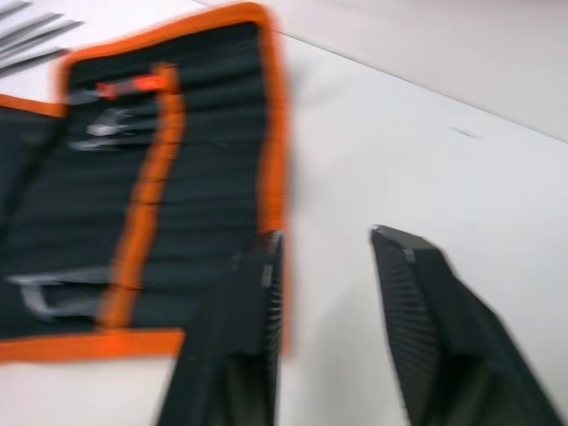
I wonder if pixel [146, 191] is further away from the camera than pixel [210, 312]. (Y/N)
Y
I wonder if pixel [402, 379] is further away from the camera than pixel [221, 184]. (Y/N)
N
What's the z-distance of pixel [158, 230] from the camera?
17.8 cm
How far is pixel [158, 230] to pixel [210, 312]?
12.4 cm
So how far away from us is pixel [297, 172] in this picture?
19.1 cm
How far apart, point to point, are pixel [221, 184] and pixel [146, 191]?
4.2 cm
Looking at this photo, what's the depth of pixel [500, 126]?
18.9 cm
